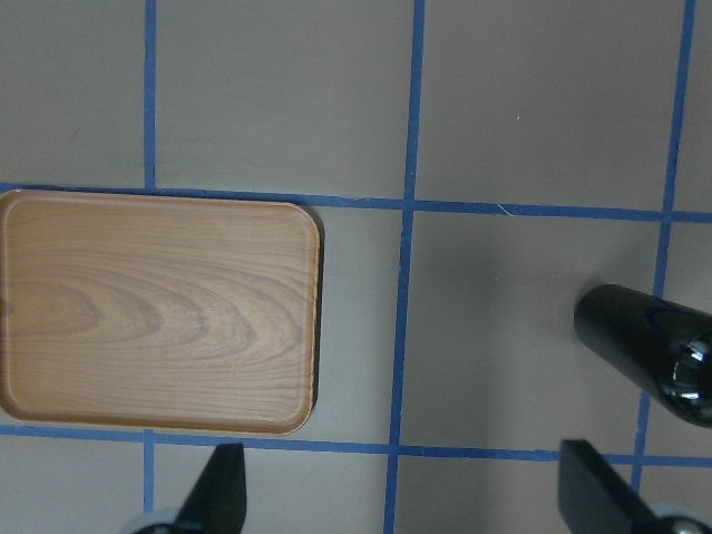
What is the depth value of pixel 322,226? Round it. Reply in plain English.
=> 49 centimetres, roughly.
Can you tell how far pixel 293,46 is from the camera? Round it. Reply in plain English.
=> Roughly 47 centimetres from the viewpoint.
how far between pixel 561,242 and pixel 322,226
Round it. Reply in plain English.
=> That's roughly 23 centimetres.
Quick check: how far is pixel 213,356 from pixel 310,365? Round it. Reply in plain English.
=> Around 9 centimetres, point to point.
